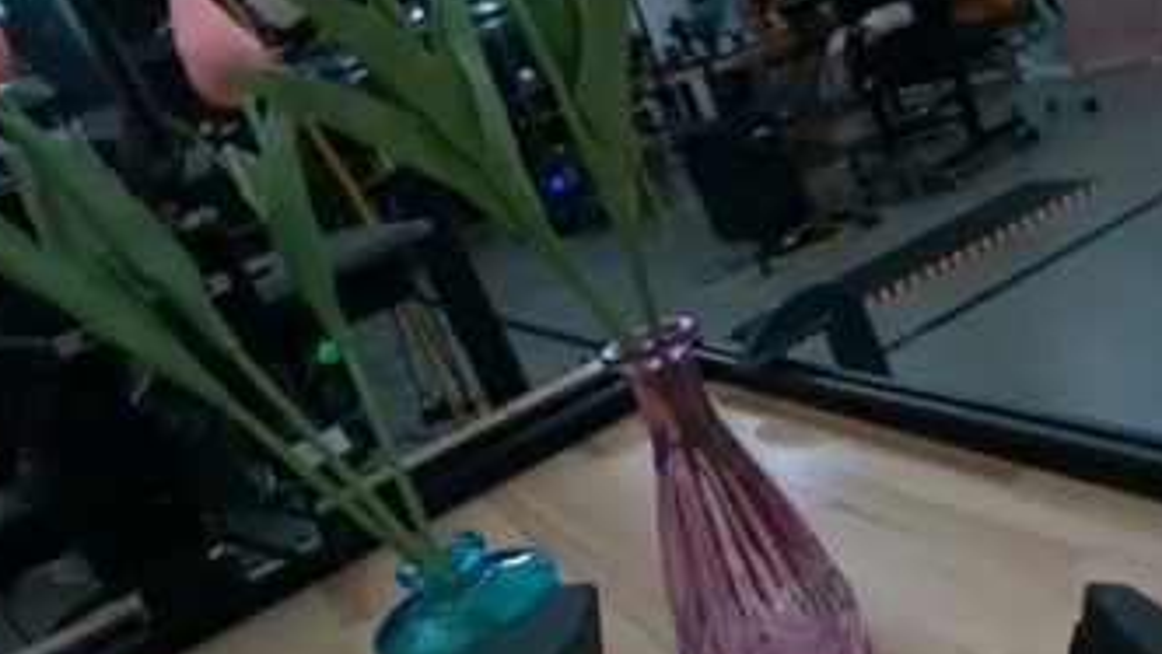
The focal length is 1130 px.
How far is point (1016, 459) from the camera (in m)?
0.512
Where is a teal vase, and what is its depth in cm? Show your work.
Position in the image: (463, 603)
Edges: (375, 645), (530, 549)
Size in the image = √((530 − 375)² + (645 − 549)²) = 182 px
Real size ≈ 6.4 cm
Distance = focal length × real size ÷ size in the image = 1130 × 6.4 ÷ 182 = 39.7 cm
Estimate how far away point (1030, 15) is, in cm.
501.1
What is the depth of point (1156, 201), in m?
3.545
